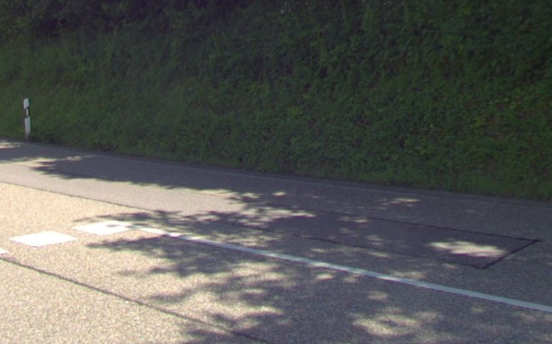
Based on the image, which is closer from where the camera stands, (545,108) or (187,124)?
(545,108)

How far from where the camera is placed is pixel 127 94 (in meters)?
16.7

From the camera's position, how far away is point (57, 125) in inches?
690

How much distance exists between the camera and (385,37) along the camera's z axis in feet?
41.9

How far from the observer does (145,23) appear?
60.4 ft

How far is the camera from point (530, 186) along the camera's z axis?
9.51m

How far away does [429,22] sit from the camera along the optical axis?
12511 mm

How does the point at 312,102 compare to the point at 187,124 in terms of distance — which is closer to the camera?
the point at 312,102

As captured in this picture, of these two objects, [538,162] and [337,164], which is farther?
[337,164]

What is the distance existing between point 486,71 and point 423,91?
3.17 ft

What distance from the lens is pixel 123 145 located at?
45.5 ft

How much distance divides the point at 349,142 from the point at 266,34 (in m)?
3.92

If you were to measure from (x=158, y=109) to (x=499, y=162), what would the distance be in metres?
7.40

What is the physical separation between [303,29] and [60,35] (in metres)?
11.2

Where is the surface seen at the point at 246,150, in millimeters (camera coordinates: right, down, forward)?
(-533, -355, 12498)

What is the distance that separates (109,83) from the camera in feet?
56.6

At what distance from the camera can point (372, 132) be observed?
39.3 ft

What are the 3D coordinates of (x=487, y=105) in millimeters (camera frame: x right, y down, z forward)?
(3079, -1007, 11322)

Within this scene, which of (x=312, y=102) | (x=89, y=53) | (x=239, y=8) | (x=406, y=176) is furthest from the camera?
(x=89, y=53)

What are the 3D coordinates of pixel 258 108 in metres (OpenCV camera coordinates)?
(-0.35, -1.15, 13.61)

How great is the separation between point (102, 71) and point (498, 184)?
11.4m

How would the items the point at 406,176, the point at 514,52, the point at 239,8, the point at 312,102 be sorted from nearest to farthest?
the point at 406,176
the point at 514,52
the point at 312,102
the point at 239,8

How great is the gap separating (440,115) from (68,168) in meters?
5.79
